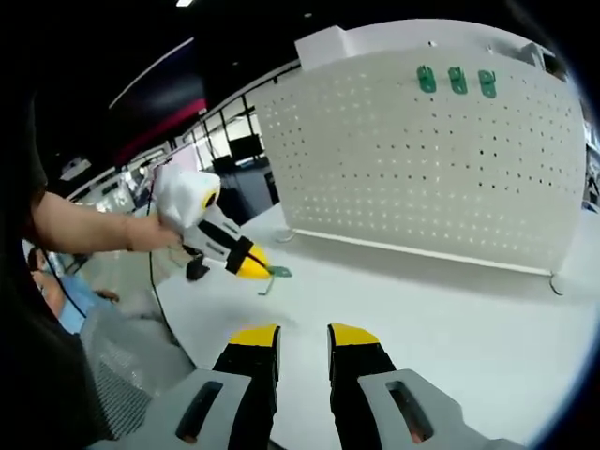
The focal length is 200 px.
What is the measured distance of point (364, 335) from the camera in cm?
8.7

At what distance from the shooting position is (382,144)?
0.291m

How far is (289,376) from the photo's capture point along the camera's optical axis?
0.659 ft

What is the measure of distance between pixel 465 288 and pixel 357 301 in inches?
7.49

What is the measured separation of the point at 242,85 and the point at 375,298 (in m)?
4.892

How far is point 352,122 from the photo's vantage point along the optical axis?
0.299 meters

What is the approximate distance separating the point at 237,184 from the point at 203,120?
415.4cm

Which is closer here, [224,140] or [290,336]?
[290,336]

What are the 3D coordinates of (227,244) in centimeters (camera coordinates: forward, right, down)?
(25.2, -10.2, 1.6)

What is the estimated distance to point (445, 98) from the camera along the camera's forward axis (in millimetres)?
184

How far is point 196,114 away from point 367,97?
56.0 centimetres

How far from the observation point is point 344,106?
290mm

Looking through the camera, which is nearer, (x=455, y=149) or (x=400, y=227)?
(x=455, y=149)

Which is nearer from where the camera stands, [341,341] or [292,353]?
[341,341]

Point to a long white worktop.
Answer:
(469, 309)

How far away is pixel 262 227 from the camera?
24.23 inches

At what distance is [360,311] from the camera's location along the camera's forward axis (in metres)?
0.271

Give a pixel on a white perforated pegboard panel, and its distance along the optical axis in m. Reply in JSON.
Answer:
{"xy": [422, 169], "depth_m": 0.270}

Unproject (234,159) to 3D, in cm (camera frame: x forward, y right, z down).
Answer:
(273.7, -103.7, -109.3)
